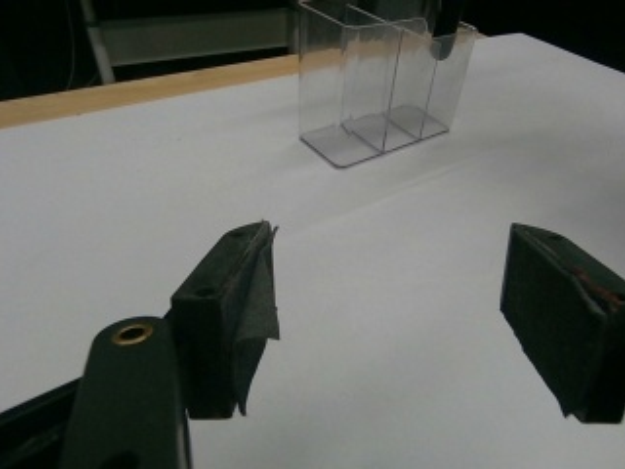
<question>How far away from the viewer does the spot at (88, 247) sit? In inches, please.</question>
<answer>9.8 in</answer>
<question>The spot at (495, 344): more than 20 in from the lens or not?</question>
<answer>nope</answer>
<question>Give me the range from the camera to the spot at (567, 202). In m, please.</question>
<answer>0.298 m</answer>
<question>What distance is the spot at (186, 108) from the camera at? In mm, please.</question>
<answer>381 mm</answer>
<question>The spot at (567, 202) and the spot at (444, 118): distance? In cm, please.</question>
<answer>12.0 cm</answer>
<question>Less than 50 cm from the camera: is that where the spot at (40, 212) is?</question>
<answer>yep</answer>
